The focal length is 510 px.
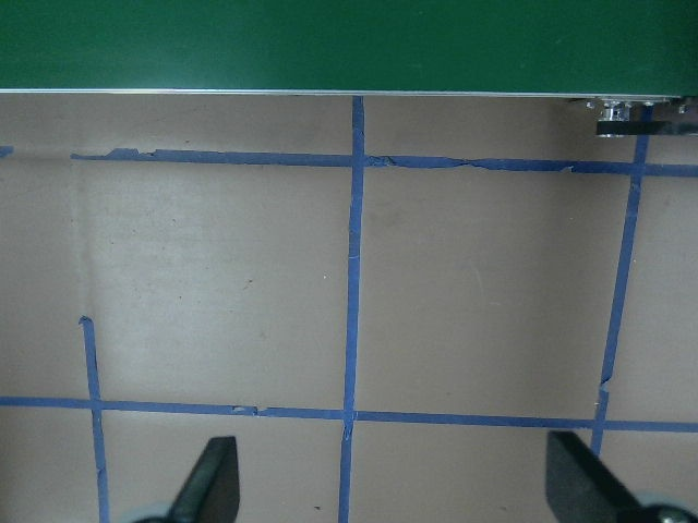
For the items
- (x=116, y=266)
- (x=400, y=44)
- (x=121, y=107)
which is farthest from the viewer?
(x=116, y=266)

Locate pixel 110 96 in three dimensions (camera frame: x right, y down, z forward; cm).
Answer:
(-20.4, -14.0, 42.9)

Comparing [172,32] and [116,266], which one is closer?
[172,32]

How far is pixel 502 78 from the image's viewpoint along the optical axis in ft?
1.147

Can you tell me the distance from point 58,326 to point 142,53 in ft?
0.897

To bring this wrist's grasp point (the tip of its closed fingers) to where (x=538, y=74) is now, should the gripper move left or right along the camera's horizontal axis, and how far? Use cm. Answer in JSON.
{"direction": "right", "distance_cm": 11.7}

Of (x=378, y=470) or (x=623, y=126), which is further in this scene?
(x=378, y=470)

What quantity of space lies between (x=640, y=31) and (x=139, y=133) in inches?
15.46

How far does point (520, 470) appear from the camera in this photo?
0.497 meters

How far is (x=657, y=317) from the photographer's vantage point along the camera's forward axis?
18.08 inches

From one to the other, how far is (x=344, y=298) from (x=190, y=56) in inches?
9.20

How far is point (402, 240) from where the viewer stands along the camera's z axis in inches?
17.72

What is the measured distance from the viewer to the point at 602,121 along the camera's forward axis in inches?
15.10

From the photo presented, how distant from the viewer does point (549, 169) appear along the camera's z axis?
17.03 inches

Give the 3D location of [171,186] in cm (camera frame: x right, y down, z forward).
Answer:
(-15.7, -6.6, 44.5)

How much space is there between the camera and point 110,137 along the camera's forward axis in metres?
0.437

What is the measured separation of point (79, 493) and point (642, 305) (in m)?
0.580

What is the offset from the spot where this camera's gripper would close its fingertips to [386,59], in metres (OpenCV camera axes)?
(0.013, -0.197, 0.190)

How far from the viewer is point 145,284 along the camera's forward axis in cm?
46.6

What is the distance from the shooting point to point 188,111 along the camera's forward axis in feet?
1.411

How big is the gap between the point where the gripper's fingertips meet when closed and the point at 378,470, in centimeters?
37.2

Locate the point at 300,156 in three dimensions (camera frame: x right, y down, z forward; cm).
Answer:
(-4.4, -9.1, 43.6)

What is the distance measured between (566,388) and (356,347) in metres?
0.202

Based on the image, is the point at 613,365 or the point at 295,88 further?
the point at 613,365

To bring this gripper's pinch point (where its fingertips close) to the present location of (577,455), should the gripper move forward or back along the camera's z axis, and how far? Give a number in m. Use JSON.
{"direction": "back", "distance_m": 0.033}

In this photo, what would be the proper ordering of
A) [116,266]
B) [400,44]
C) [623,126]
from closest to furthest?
1. [400,44]
2. [623,126]
3. [116,266]

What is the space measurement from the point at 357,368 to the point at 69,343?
0.900 feet
